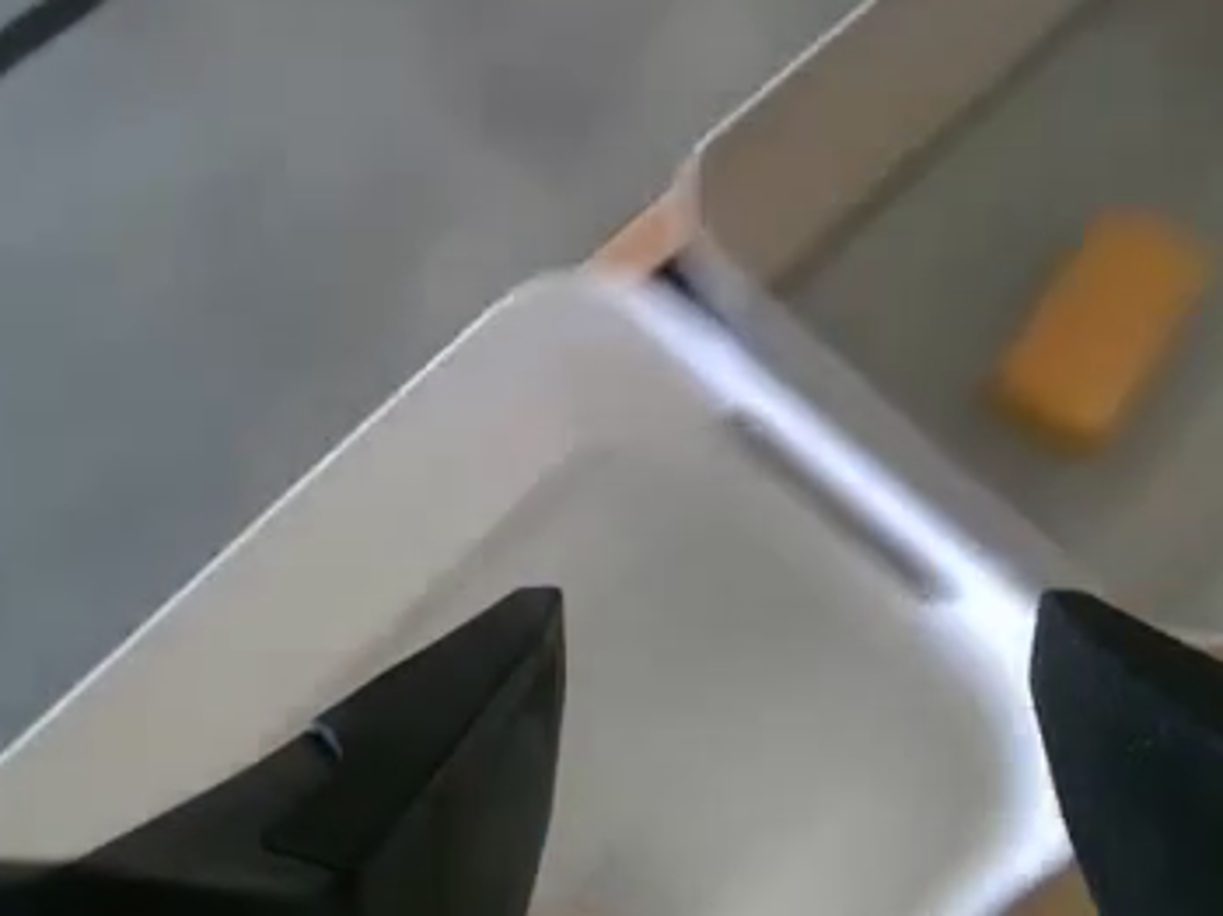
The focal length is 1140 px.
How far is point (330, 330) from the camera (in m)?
1.273
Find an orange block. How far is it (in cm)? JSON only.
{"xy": [1102, 326], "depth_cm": 28.0}
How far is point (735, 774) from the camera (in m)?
0.259
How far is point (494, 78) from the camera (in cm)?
140.5
